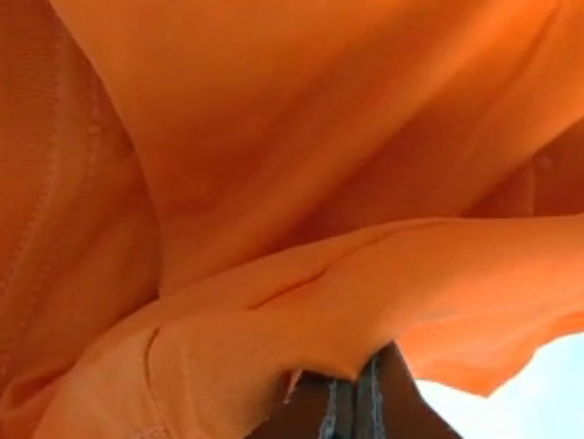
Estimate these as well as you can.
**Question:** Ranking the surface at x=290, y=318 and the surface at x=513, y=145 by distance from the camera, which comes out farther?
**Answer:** The surface at x=513, y=145

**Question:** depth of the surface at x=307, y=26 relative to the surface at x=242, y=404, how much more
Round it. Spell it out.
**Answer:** Seven centimetres

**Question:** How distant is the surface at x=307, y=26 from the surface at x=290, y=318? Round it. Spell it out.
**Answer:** Nine centimetres

